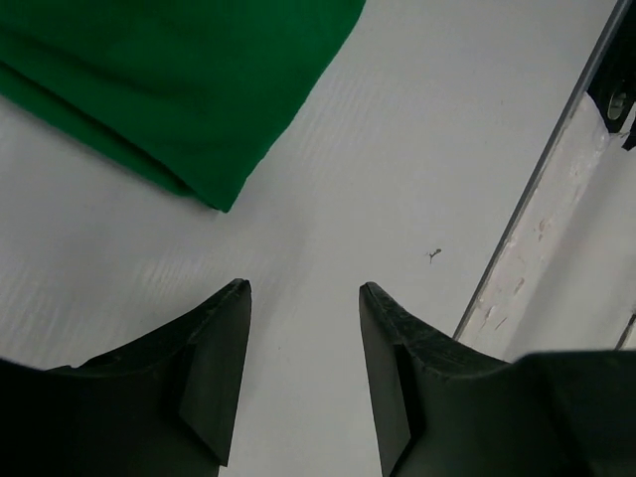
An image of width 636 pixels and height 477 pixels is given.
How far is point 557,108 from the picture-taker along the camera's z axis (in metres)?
0.321

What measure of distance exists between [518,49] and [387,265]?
0.179m

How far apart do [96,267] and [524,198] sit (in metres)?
0.320

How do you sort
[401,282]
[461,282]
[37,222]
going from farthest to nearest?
[461,282]
[401,282]
[37,222]

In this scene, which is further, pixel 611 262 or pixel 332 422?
pixel 611 262

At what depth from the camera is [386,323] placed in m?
0.098

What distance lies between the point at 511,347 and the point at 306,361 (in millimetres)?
264

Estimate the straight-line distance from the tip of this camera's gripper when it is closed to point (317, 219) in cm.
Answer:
7.1

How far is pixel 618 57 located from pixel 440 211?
240mm

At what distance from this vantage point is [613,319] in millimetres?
590

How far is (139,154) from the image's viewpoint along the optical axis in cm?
15.0

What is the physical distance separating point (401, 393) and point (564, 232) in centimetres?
39.5

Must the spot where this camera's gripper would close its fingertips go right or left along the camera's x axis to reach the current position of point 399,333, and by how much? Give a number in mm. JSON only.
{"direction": "right", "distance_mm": 24}

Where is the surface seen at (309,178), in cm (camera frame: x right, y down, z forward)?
(-0.6, -3.4, 20.3)

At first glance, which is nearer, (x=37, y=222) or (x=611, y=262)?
(x=37, y=222)

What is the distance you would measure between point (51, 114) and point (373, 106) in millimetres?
149

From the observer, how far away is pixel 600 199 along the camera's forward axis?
0.424 metres

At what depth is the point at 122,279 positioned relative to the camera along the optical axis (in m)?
0.164

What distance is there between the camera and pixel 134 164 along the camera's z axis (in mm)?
151

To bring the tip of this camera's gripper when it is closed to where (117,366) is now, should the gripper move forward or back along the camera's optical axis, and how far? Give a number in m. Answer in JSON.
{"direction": "back", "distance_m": 0.079}

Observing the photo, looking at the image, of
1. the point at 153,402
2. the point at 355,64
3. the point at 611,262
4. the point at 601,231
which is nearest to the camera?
the point at 153,402

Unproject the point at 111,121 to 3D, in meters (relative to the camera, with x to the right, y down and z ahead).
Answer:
(-0.074, -0.043, 0.137)

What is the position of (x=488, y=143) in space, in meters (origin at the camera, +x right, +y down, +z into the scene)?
(0.122, -0.073, 0.280)

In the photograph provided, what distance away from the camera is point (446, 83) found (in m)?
0.240

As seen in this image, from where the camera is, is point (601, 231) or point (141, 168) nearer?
point (141, 168)

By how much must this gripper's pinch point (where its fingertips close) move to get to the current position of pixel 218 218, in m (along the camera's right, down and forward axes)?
(-0.042, -0.028, 0.032)

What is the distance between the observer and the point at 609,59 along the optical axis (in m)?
0.338
